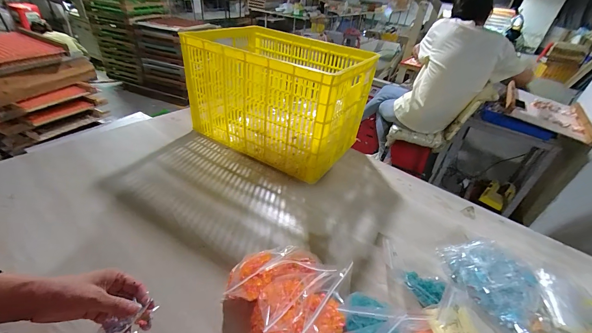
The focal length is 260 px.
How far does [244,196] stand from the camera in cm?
84.1

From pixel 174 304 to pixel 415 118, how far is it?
1343 mm

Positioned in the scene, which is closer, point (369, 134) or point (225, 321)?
point (225, 321)

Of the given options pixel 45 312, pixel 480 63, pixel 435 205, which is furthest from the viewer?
pixel 480 63

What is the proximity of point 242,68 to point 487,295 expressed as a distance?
0.91 metres

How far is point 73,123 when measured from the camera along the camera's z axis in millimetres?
1421

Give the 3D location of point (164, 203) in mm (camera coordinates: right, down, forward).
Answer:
(-394, 111, 781)

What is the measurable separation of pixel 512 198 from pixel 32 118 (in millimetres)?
2645

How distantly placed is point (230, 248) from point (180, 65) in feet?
5.97

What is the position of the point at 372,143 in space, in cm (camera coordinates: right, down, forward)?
(58.4, -17.3, 198.6)

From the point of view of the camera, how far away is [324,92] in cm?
76.3

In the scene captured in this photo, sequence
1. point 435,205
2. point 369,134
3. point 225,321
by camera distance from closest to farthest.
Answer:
point 225,321, point 435,205, point 369,134

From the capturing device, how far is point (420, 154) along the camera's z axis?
159.9 cm

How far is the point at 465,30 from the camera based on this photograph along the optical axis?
3.993ft

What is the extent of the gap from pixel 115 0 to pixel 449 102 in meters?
2.26

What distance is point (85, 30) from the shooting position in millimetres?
2154

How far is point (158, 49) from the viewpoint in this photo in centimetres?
196.4

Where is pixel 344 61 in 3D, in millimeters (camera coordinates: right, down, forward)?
(203, -443, 1095)

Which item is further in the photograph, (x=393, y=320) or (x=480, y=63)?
(x=480, y=63)

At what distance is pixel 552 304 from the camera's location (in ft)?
2.03

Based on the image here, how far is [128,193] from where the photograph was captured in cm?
79.2

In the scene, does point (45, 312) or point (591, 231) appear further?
point (591, 231)

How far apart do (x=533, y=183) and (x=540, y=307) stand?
1.14 meters
